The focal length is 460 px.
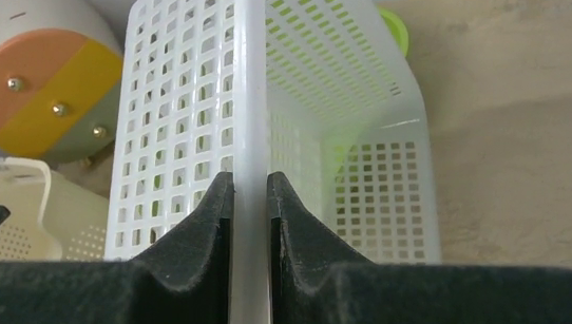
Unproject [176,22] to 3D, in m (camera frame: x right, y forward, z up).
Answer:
(-0.052, 0.209, 0.066)

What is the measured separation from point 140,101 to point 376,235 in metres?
0.216

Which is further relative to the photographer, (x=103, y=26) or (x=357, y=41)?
(x=103, y=26)

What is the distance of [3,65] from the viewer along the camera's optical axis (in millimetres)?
572

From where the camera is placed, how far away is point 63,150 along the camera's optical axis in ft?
2.301

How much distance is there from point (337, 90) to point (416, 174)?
9.0cm

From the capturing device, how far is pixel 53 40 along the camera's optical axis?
587 millimetres

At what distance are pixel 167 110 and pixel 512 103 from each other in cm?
41.1

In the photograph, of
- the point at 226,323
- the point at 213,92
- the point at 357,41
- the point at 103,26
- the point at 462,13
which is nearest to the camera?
the point at 226,323

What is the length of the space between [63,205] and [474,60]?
0.498m

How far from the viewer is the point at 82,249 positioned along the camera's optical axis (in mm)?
531

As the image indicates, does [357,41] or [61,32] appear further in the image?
[61,32]

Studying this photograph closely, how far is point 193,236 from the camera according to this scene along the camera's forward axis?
0.301 ft

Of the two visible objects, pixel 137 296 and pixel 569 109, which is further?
pixel 569 109

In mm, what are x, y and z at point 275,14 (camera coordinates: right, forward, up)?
(-6, 254, 84)

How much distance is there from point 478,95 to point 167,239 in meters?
0.489

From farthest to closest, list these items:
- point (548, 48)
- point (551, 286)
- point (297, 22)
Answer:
point (548, 48) → point (297, 22) → point (551, 286)

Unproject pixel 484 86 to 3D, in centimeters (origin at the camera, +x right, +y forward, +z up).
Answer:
(21.9, 51.2, 8.4)

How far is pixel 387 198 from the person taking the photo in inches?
14.27

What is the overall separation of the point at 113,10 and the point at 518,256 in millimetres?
687

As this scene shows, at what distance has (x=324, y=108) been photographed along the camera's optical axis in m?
0.363

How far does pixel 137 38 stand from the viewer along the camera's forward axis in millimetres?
228

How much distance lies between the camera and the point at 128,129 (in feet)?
0.728
